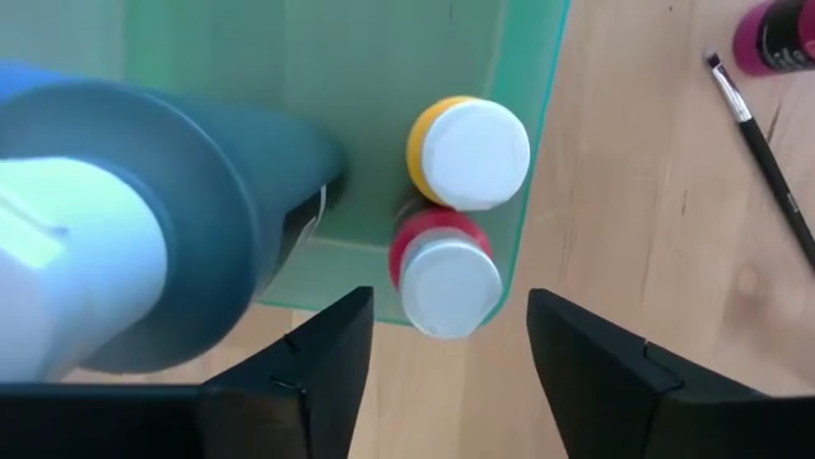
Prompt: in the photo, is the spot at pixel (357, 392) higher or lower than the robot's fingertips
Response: Lower

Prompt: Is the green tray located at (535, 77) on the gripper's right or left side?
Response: right

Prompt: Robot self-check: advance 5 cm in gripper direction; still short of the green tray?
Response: Yep

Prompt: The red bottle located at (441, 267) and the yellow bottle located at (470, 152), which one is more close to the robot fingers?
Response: red bottle

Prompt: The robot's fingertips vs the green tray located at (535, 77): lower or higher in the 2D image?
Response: Lower

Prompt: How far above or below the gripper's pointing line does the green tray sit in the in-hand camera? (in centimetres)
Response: 5.9 up

